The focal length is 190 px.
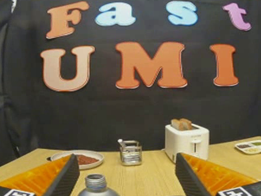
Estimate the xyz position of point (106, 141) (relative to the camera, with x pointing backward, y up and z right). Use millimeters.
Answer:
(-895, -236, -113)

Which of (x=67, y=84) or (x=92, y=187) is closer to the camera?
(x=92, y=187)

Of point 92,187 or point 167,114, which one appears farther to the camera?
point 167,114

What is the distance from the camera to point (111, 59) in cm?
90.1

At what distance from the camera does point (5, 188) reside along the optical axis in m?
0.072

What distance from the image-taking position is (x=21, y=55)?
0.907 m

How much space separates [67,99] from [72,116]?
0.098 meters

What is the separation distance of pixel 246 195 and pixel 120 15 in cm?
100.3

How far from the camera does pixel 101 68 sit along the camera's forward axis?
900 mm

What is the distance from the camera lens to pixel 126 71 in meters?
0.900

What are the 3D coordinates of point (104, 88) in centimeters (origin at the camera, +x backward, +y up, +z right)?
(-90.0, 5.0, -11.9)

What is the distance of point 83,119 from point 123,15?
2.074ft

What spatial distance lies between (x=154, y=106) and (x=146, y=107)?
3.7 cm

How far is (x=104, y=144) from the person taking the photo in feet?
2.936

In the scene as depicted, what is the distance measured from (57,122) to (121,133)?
31.9cm

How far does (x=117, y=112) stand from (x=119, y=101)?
2.27 inches

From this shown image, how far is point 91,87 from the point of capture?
0.900 meters

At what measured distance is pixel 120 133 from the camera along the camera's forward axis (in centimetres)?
89.5

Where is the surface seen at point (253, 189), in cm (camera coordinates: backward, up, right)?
(-7.1, -5.2, 6.1)

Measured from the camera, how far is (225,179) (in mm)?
96
